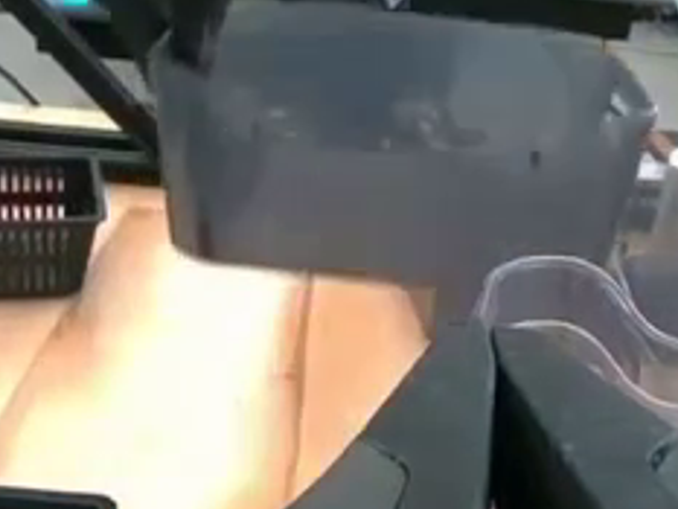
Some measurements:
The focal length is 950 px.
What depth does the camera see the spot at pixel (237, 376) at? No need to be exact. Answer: 20 in
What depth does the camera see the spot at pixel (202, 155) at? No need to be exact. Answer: 17 in
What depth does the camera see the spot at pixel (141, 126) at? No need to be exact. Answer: 29 in
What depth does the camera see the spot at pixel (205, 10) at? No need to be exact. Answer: 15 in
